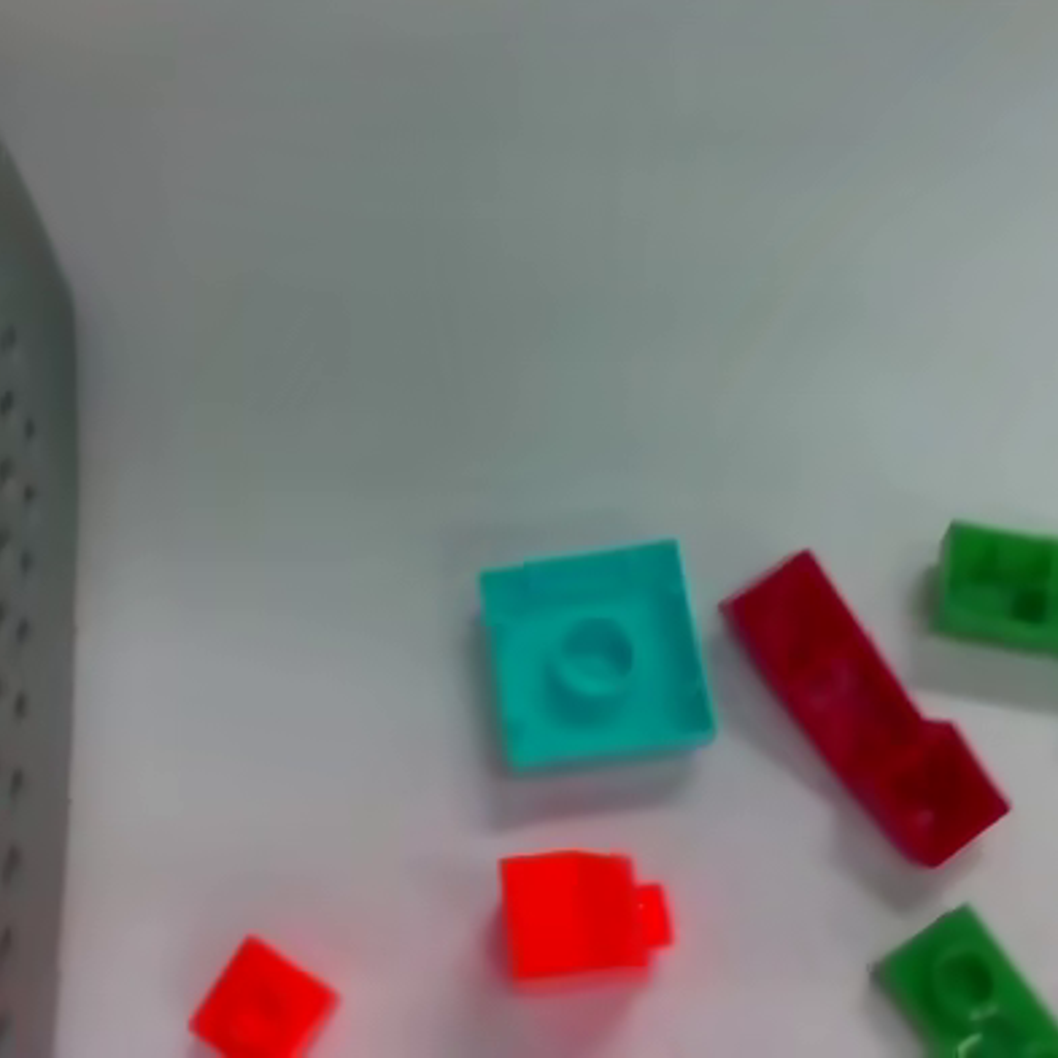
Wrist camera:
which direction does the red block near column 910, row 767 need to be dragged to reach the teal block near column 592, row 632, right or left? Left.
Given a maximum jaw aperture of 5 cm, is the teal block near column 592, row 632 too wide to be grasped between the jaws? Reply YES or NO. NO.
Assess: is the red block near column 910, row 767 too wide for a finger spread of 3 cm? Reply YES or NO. NO.
